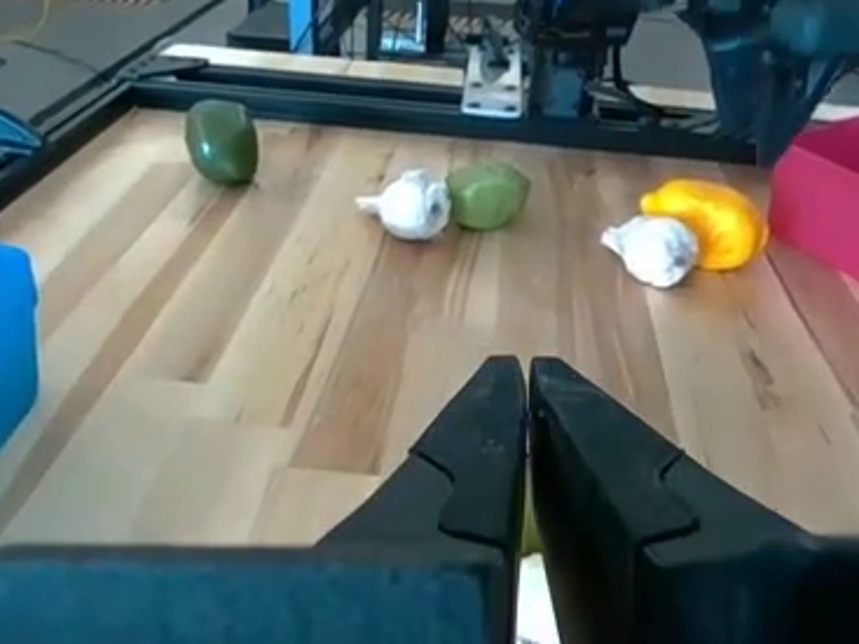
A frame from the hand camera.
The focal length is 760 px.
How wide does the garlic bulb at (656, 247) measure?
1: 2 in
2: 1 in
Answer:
1
